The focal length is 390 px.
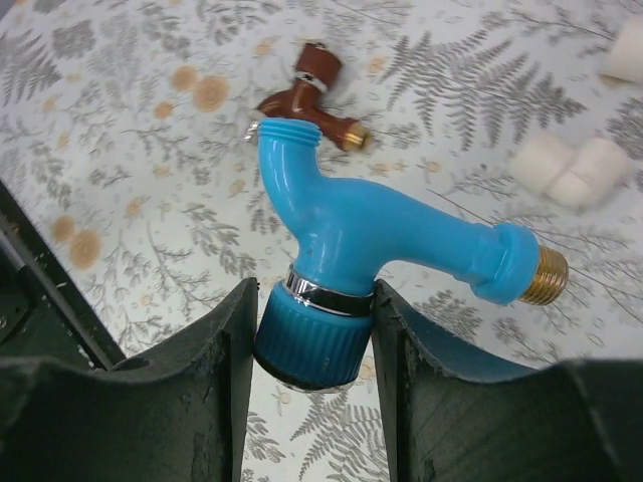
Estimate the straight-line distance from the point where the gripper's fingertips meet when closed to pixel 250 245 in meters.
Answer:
0.203

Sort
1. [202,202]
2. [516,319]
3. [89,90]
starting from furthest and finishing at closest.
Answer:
[89,90] → [202,202] → [516,319]

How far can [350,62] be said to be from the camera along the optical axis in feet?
1.148

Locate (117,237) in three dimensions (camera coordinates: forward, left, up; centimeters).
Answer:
(38.8, 20.1, 0.5)

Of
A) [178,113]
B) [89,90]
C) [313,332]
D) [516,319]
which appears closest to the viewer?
[313,332]

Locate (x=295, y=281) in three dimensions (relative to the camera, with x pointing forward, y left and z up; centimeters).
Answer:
(12.3, 0.7, -1.2)

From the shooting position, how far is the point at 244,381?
11.9 centimetres

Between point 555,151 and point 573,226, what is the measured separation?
0.058 meters

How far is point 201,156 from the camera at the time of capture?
37.7 centimetres

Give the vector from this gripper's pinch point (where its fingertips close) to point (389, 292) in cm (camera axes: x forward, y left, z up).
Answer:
(-2.2, -2.5, 0.1)

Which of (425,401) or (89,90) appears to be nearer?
(425,401)

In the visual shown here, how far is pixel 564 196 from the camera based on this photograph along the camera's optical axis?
0.257m

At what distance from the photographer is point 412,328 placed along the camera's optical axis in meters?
0.096

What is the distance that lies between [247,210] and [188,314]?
10.6cm

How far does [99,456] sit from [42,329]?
42.8 cm

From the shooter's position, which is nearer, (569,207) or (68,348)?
(569,207)

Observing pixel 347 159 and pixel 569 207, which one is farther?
pixel 347 159

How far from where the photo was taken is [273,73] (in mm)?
372

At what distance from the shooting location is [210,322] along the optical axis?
101mm

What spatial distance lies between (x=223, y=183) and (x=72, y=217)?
179 mm

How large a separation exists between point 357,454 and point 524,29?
35.2 centimetres

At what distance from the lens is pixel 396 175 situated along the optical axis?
31.7 centimetres

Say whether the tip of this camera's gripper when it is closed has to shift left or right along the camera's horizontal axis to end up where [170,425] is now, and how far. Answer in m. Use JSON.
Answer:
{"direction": "left", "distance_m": 0.020}

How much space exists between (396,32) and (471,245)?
0.928 ft

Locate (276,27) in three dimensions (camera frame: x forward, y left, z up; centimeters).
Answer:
(38.2, 4.2, 21.0)

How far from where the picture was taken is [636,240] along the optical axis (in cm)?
26.0

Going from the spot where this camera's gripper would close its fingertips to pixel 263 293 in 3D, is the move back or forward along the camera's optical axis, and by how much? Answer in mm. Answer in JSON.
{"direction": "forward", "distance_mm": 181}
